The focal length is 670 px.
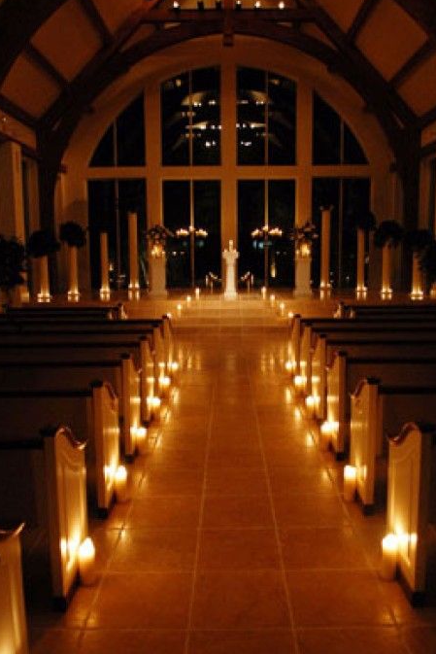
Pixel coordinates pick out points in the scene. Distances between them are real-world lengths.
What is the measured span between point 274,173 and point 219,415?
1279 cm

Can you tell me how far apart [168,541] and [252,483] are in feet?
3.27

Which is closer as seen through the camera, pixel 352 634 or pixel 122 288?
pixel 352 634

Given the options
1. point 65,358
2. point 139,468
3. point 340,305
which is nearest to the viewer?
point 139,468

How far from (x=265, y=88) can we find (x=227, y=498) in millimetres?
15500

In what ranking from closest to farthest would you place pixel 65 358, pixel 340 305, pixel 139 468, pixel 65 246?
1. pixel 139 468
2. pixel 65 358
3. pixel 340 305
4. pixel 65 246

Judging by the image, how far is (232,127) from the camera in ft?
58.0

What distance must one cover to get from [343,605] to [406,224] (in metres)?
13.8

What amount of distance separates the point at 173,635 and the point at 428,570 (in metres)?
1.28

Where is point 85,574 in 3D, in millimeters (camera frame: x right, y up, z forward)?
(-616, -1155, 3102)

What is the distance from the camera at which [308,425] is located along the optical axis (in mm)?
5804

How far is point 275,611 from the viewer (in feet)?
9.32

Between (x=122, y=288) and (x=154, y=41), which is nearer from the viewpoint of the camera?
(x=154, y=41)

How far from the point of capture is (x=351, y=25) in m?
13.7

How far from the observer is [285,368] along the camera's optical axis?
27.6 ft

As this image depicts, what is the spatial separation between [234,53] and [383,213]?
568 cm

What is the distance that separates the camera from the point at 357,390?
411 cm

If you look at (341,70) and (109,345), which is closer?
(109,345)

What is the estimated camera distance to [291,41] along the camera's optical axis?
14.7 meters

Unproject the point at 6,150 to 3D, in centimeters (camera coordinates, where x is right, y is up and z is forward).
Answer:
(-426, 356, 1352)

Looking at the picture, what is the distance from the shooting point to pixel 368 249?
58.4ft

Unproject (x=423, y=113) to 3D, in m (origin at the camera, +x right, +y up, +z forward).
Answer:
(4.61, 4.78, 14.86)

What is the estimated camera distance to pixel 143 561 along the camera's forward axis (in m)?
3.32
